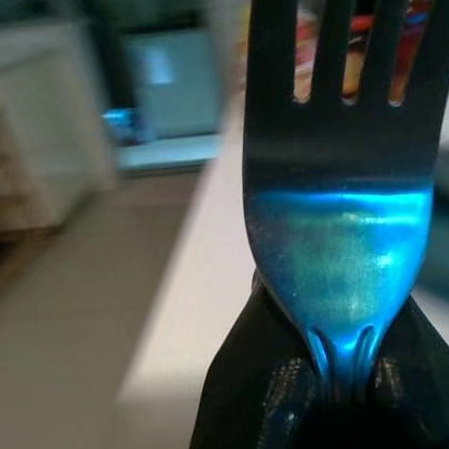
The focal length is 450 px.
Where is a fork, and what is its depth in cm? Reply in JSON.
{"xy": [337, 181], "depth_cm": 7.6}
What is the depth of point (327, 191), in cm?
7.6
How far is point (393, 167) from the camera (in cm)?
7.7
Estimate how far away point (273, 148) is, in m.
0.077
